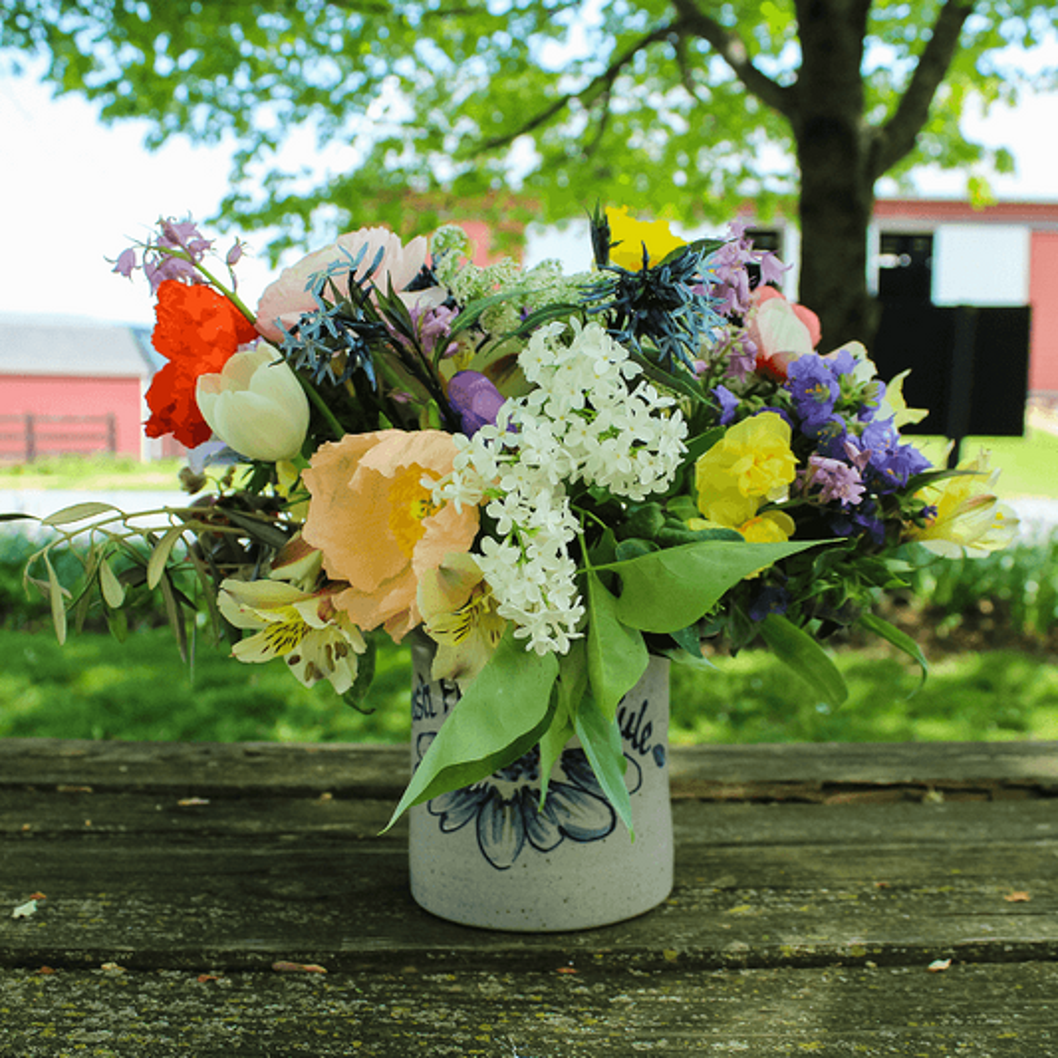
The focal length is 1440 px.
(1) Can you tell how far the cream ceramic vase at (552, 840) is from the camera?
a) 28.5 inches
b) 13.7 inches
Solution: a
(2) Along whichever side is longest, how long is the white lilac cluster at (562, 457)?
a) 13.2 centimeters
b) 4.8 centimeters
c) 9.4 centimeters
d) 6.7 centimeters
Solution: a
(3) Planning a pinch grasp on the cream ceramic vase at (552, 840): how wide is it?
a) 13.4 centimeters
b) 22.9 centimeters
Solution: a
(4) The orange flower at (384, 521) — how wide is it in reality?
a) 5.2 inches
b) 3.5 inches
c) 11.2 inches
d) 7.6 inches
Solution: b
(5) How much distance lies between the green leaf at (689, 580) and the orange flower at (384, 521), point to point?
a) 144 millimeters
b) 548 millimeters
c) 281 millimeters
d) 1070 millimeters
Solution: a
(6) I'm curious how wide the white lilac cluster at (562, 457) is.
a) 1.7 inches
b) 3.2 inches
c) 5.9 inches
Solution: b
